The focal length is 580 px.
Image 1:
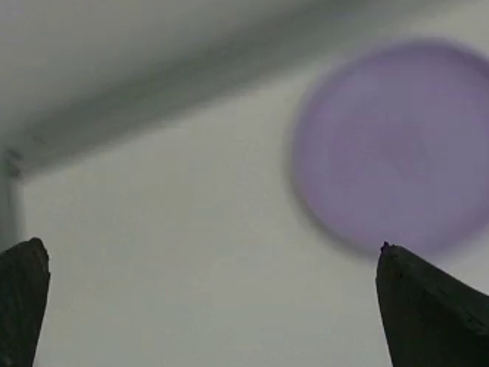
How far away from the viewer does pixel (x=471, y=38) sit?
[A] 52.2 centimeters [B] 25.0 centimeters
A
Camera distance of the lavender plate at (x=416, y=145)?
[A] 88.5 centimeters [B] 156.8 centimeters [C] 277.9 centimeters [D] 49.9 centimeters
D
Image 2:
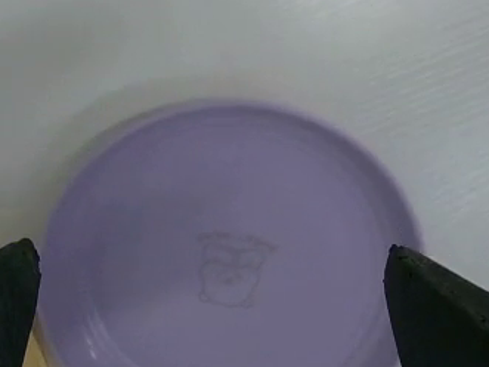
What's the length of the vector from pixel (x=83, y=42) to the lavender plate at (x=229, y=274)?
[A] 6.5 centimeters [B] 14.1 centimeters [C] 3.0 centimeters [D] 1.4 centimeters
B
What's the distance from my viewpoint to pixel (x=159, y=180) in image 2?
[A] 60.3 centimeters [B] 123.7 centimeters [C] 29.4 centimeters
C
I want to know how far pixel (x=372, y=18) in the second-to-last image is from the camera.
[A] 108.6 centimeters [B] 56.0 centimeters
B
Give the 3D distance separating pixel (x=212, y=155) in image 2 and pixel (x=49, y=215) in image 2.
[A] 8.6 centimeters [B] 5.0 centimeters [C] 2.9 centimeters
A
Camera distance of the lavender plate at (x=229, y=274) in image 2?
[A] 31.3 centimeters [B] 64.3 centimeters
A
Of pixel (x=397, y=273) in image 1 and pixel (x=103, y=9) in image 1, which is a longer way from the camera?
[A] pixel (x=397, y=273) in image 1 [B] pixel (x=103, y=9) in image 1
B
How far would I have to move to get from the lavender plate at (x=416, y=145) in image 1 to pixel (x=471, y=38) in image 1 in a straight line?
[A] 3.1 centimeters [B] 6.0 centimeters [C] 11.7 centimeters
C
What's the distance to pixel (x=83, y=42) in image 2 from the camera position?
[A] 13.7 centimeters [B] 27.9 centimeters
B
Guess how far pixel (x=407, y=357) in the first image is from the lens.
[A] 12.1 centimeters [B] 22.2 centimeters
A
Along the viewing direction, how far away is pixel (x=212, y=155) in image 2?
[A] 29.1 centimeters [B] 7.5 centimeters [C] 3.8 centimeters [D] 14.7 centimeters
A
